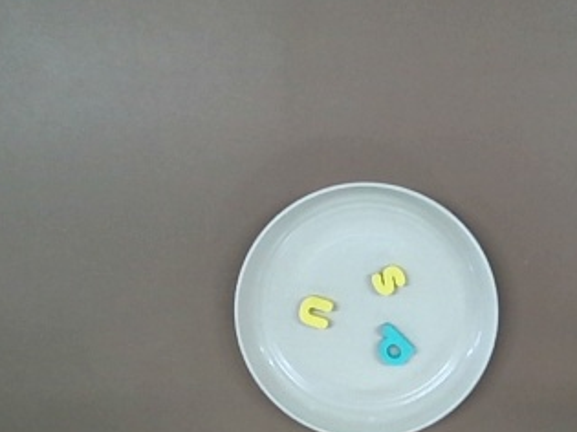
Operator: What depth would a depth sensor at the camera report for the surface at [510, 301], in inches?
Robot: Estimated at 20.9 in.
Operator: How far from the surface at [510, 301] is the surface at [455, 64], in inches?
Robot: Estimated: 7.3 in.
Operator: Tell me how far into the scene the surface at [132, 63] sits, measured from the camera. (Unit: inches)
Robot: Roughly 22.3 in from the viewpoint.
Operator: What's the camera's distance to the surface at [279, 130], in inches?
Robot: Maybe 21.7 in.
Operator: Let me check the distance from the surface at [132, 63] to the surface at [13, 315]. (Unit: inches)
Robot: It's about 8.8 in.
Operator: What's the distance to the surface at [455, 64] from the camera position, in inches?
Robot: 20.6 in.
